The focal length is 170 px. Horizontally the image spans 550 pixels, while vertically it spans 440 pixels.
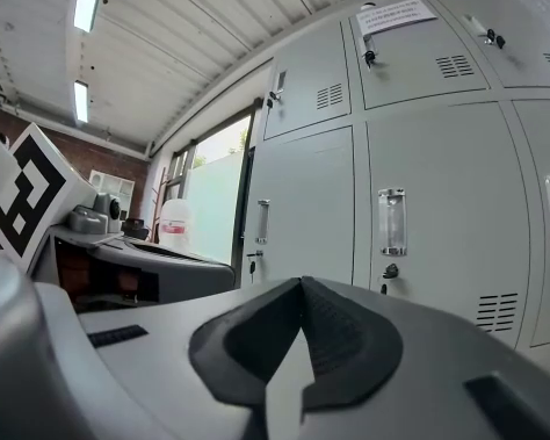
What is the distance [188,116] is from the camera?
2.275m

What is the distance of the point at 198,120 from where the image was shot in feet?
7.319

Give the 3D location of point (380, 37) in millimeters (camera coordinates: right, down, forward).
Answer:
(253, -456, 247)

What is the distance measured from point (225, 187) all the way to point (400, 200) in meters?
1.936

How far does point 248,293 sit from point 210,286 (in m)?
0.065

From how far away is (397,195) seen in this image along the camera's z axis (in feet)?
0.783

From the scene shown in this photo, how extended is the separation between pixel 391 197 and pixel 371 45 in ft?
1.313

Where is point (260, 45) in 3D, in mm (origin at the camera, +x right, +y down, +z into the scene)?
(-208, -1677, 1226)

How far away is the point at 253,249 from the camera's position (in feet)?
1.457

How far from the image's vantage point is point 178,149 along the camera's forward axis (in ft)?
10.648

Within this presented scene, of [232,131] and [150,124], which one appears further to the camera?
[150,124]

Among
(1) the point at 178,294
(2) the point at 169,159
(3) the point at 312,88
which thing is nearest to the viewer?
(1) the point at 178,294

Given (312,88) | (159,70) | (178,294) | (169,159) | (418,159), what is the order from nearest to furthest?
(178,294) → (418,159) → (312,88) → (159,70) → (169,159)

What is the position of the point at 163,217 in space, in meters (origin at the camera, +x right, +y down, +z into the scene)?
(-0.901, 0.003, 1.327)

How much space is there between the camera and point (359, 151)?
286 mm

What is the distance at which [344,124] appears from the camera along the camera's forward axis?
1.015ft

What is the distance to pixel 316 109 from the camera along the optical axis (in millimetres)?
361

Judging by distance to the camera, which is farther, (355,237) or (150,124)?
(150,124)

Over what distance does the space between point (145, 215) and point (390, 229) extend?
412.7cm

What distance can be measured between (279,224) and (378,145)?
26.4 centimetres

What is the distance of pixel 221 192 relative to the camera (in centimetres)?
202.8

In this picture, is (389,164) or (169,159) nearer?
(389,164)

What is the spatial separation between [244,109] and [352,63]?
2.003 m
